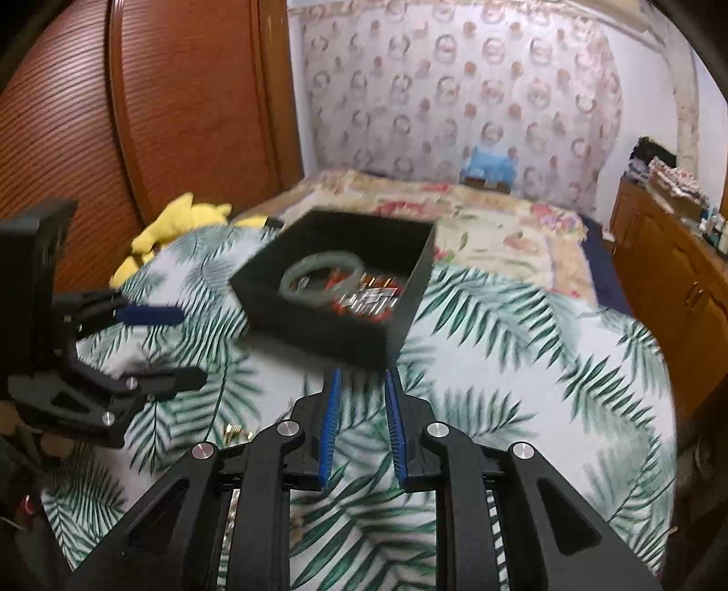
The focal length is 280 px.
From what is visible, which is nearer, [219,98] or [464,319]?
[464,319]

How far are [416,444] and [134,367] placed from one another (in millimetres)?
275

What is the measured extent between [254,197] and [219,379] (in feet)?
4.011

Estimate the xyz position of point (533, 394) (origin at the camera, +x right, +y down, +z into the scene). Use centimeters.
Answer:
(12.0, 6.2, 16.4)

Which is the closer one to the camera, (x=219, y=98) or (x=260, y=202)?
(x=219, y=98)

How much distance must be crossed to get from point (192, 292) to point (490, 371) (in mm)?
312

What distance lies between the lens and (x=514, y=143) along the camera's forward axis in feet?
4.735

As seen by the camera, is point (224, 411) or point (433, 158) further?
point (433, 158)

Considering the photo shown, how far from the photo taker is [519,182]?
158.0cm

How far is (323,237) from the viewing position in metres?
0.282

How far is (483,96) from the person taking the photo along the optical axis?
1.326 metres

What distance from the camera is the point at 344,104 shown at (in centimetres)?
172.2

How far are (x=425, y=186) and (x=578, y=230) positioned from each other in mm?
764

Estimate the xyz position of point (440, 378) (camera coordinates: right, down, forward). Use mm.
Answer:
(54, 50, 185)

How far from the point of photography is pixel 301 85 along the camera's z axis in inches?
66.95

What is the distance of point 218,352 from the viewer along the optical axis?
21.7cm

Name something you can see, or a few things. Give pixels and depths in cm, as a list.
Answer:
- flowered cover (496, 227): 93.8 cm

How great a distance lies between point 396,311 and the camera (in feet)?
0.525
